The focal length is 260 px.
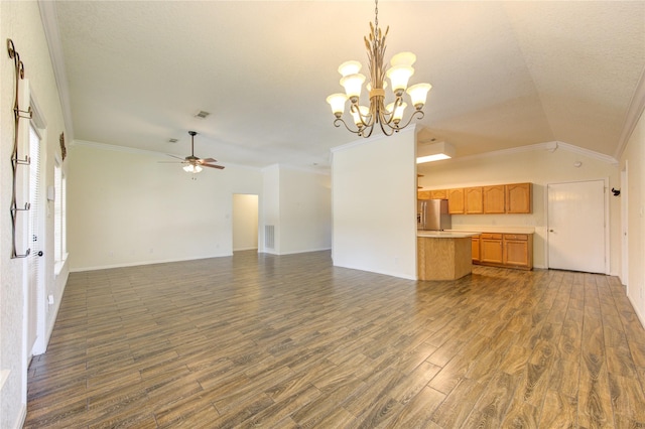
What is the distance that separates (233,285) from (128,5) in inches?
158

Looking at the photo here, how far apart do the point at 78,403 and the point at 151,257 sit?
19.4ft

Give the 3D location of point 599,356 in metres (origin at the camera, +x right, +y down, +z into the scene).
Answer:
(2.44, 1.26, 2.33)

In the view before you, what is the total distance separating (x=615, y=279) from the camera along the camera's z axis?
5.07m

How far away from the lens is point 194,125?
492 centimetres

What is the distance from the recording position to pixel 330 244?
10.1 meters

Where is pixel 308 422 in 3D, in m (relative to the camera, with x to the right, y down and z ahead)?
(-0.08, 1.28, 1.62)

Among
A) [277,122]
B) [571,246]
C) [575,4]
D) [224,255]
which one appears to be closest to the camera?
[575,4]

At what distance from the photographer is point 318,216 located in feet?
32.1

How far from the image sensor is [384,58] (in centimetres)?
288

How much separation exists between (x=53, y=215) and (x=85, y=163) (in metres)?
3.62

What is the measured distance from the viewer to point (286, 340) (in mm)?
2676

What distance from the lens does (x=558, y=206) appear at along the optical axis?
6.00m

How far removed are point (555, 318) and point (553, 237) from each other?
3867mm

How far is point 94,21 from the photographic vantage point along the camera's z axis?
234cm

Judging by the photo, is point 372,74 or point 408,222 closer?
point 372,74

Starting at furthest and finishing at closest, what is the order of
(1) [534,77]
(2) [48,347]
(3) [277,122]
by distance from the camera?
(3) [277,122], (1) [534,77], (2) [48,347]

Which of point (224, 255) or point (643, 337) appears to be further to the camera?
point (224, 255)

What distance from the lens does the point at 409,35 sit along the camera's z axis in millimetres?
2512

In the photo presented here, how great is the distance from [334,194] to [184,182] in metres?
4.33

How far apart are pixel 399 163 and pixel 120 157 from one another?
6664 millimetres

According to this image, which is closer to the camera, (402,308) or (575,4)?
(575,4)

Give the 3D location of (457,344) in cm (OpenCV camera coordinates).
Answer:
(131, 127, 257)
